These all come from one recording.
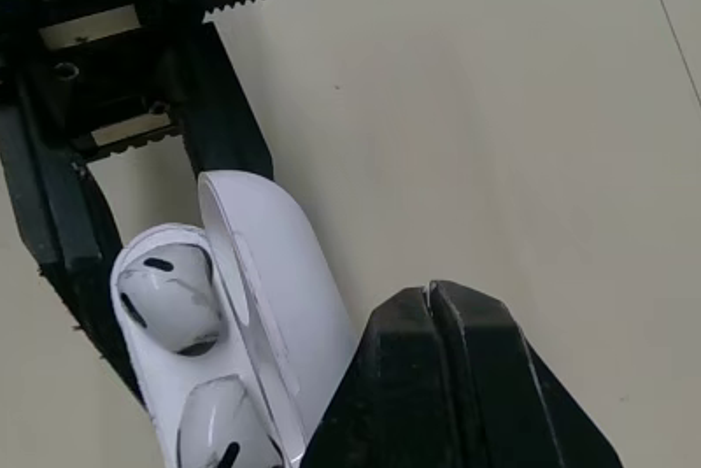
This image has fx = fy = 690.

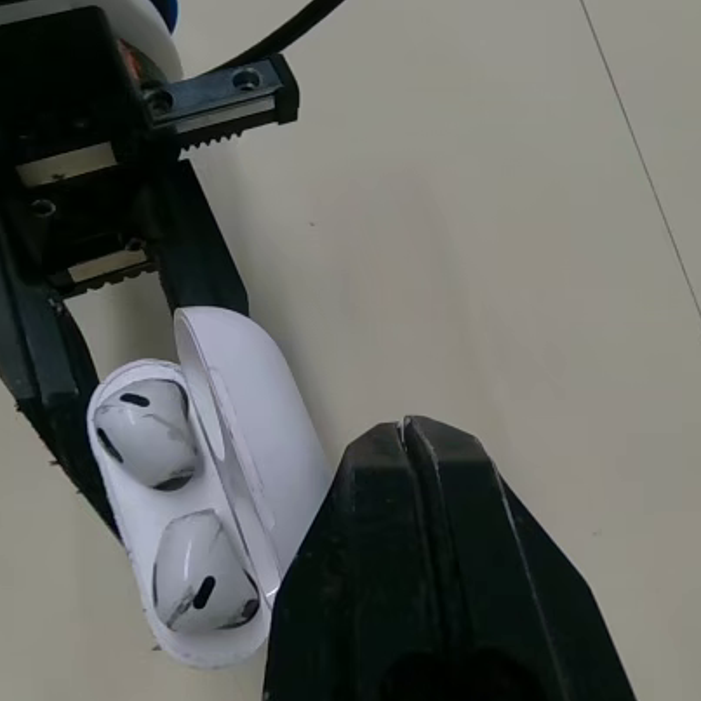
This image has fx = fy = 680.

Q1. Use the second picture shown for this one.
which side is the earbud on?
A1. Left

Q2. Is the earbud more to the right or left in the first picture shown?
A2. Left

